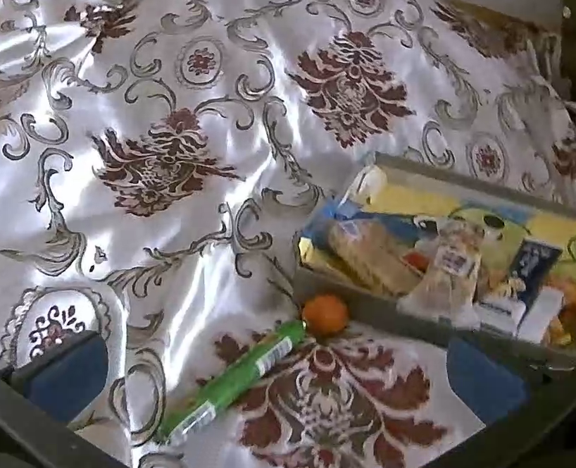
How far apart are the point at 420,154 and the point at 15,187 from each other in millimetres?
472

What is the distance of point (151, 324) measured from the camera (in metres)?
0.337

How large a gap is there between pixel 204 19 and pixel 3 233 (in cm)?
44.7

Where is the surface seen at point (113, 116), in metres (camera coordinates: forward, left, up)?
(0.574, 0.202, 0.134)

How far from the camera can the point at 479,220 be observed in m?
0.567

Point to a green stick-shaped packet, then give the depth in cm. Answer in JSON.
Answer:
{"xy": [233, 389], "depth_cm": 31.3}

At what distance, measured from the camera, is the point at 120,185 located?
480mm

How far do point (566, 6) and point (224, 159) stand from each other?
737mm

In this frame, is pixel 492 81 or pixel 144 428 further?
pixel 492 81

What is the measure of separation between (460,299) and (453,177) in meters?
0.270

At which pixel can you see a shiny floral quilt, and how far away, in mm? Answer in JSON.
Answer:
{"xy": [131, 118], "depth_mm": 586}

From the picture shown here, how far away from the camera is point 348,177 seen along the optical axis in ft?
1.870

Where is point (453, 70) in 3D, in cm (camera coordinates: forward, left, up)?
(71.5, -24.2, 23.5)

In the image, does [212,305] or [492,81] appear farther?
[492,81]

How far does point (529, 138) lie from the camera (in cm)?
68.0

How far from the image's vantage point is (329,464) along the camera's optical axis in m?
0.297

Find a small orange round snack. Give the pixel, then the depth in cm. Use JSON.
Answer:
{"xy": [326, 313], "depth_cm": 39.4}

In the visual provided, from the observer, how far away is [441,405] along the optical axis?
34.3 cm

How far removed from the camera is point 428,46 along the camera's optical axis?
730 mm

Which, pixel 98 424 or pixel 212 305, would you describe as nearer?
pixel 98 424

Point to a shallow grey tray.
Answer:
(504, 185)
